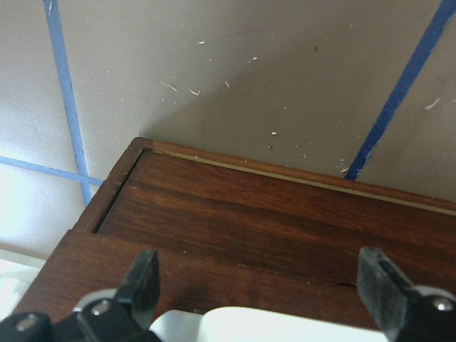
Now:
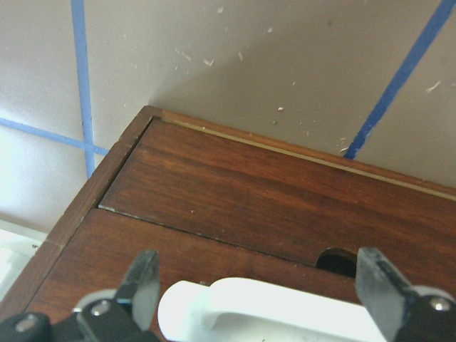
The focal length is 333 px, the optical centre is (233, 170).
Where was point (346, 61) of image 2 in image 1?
[339, 83]
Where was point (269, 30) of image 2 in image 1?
[254, 58]
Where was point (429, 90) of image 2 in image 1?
[430, 108]
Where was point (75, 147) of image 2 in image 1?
[70, 179]
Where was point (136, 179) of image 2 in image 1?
[126, 220]
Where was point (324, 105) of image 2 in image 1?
[319, 127]
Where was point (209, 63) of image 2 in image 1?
[196, 93]
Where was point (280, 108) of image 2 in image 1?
[274, 133]
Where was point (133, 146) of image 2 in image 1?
[123, 183]
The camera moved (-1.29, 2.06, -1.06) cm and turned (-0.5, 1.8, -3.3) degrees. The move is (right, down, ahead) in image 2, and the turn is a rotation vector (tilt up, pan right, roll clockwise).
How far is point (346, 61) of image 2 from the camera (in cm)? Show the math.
Match in image 1: (339, 83)
Lens distortion: small
Corrected for the turn = (339, 83) rotated by (0.5, -1.8, 3.3) degrees = (333, 87)
Shift in y = 87 − 61 = 26 px
Pixels from centre = 87 − 170 = -83 px
Depth = (focal length × move down − pixels from centre × move ahead) ÷ shift = (333 × 2.06 − (-83) × (-1.06)) ÷ 26 = (685.98 − 87.98) ÷ 26 = 598 ÷ 26 = 23.0 cm
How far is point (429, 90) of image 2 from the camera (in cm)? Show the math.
Match in image 1: (430, 108)
Lens distortion: small
Corrected for the turn = (430, 108) rotated by (0.5, -1.8, 3.3) degrees = (420, 117)
Shift in y = 117 − 90 = 27 px
Pixels from centre = 117 − 170 = -53 px
Depth = (focal length × move down − pixels from centre × move ahead) ÷ shift = (333 × 2.06 − (-53) × (-1.06)) ÷ 27 = (685.98 − 56.18) ÷ 27 = 629.8 ÷ 27 = 23.3 cm
